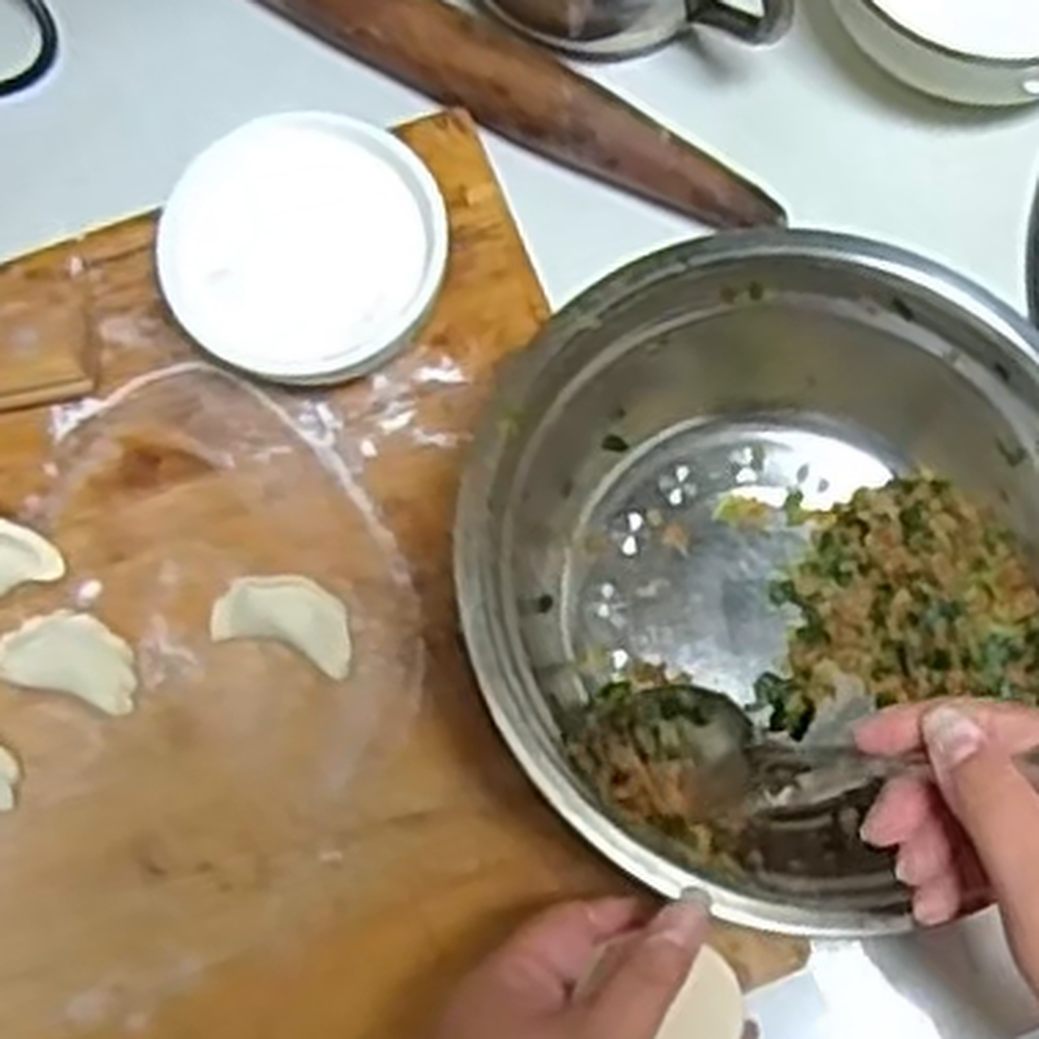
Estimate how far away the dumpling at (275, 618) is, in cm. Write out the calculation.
Opposite edges: (213, 603), (352, 650)
Physical size ≈ 5.2 cm
Size in the image = √((352 − 213)² + (650 − 603)²) = 147 px
Focal length ≈ 1540 px
Depth = focal length × physical size ÷ size in the image = 1540 × 5.2 ÷ 147 = 54.5 cm
